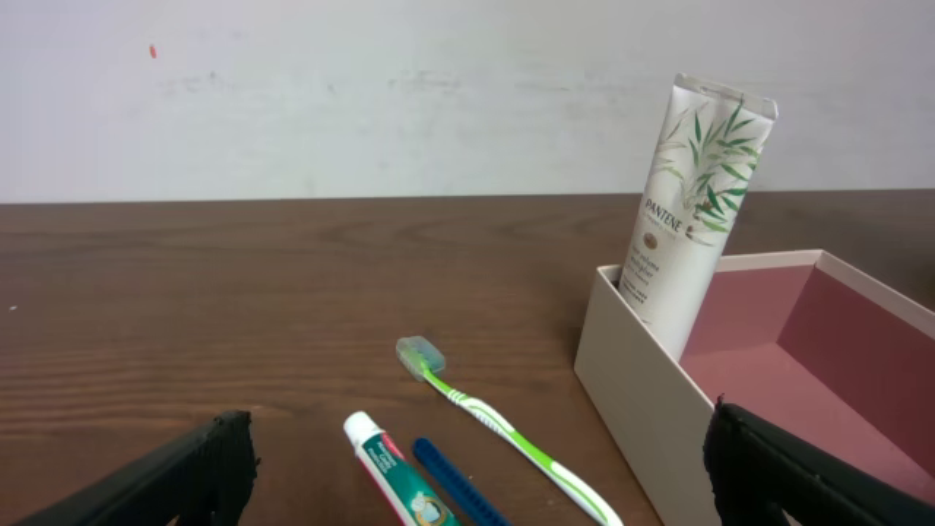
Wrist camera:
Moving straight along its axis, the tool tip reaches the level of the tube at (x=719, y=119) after 0.165 m.
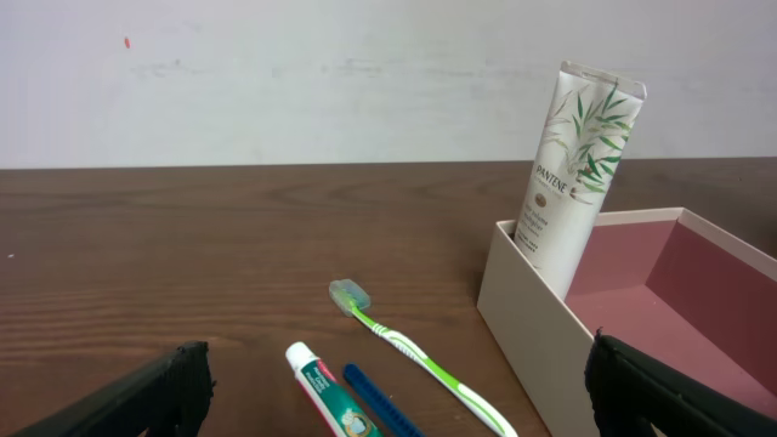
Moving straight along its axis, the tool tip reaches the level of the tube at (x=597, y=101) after 0.165 m.
